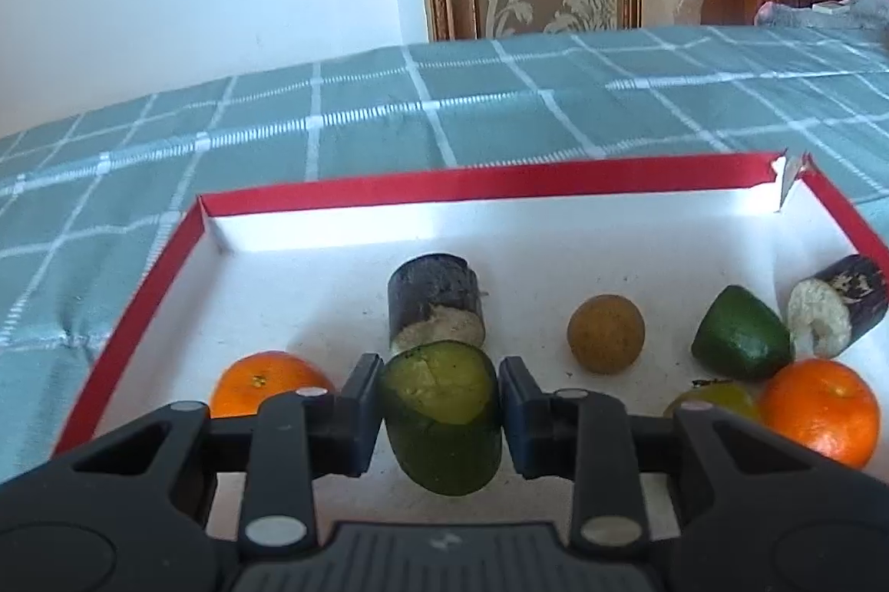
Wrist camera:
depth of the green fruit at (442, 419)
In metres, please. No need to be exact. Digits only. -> 0.13
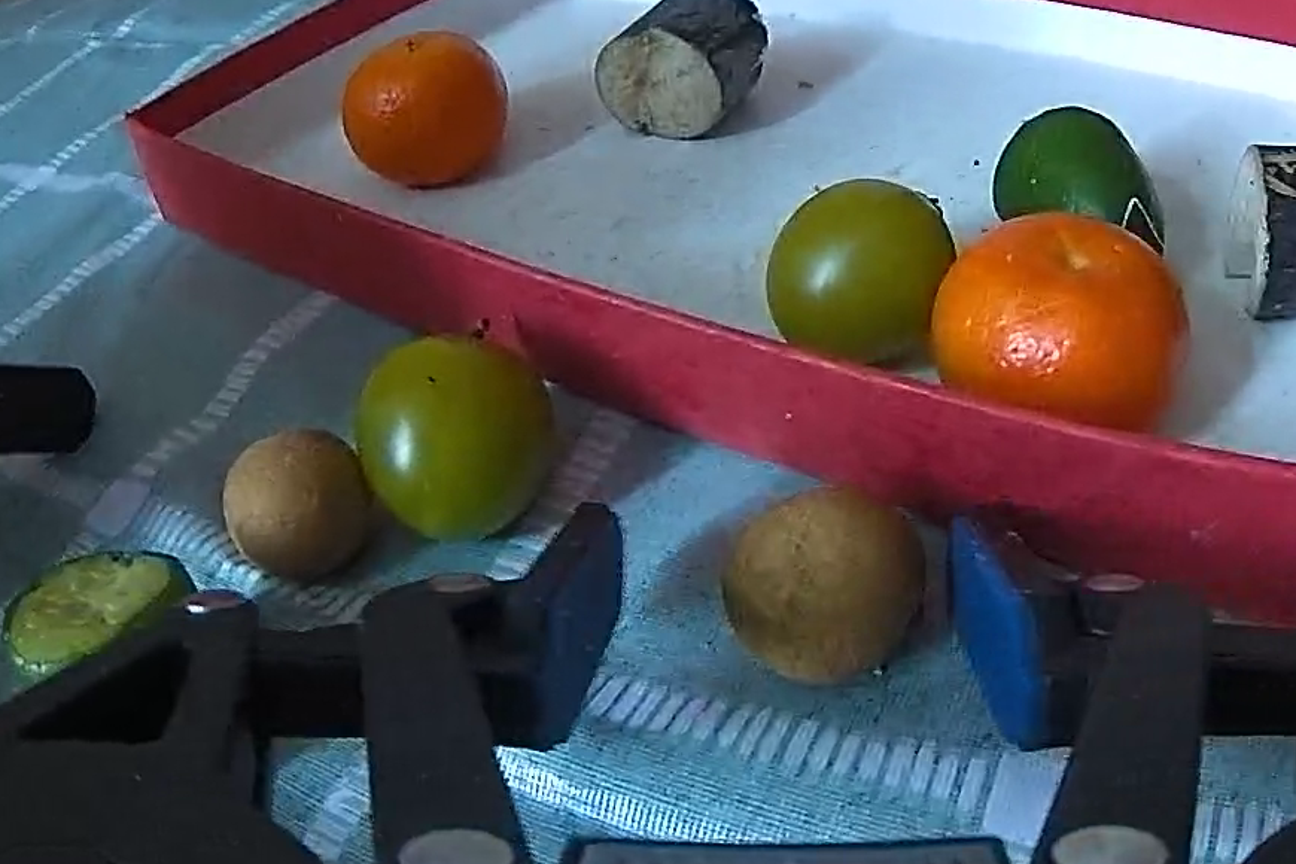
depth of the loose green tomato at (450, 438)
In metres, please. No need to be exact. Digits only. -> 0.17
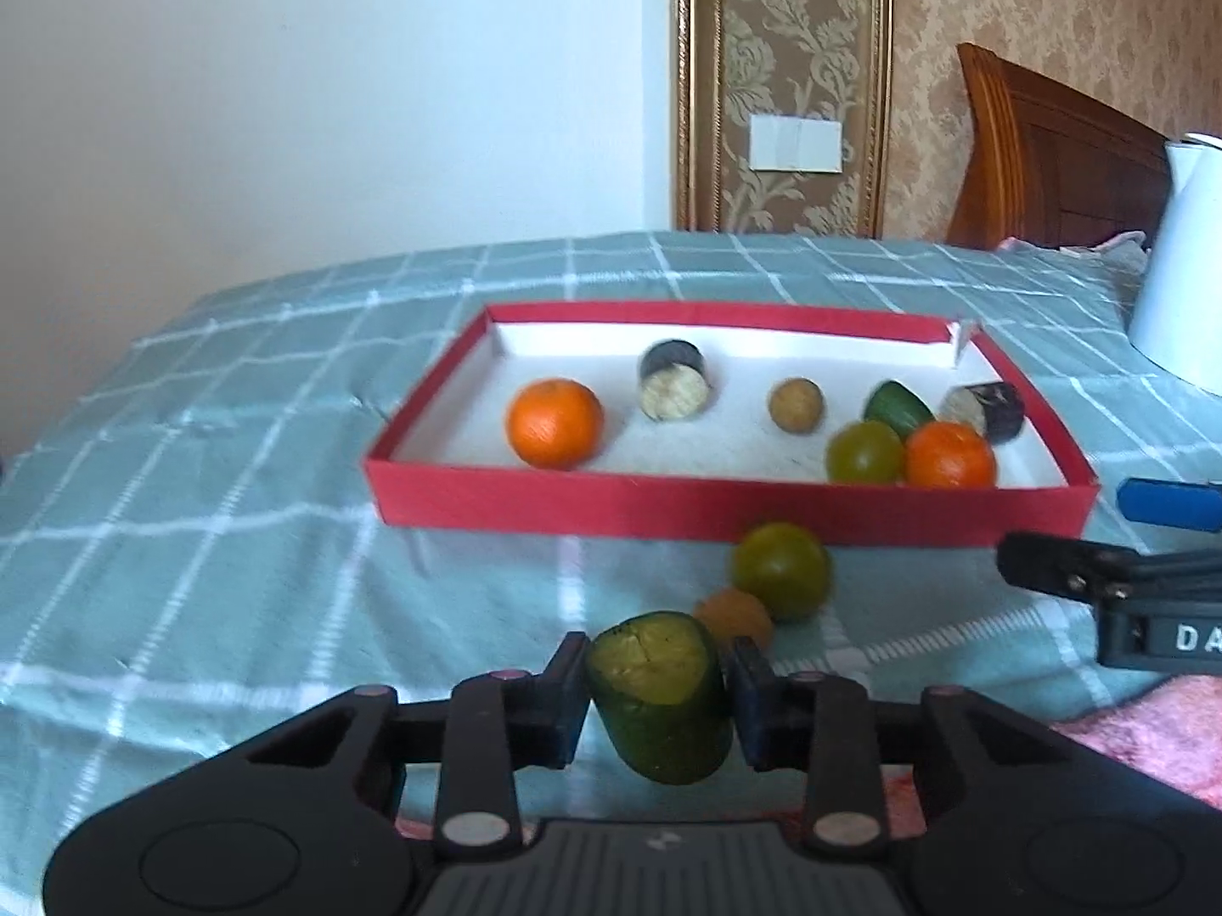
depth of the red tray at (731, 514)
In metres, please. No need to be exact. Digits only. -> 0.24
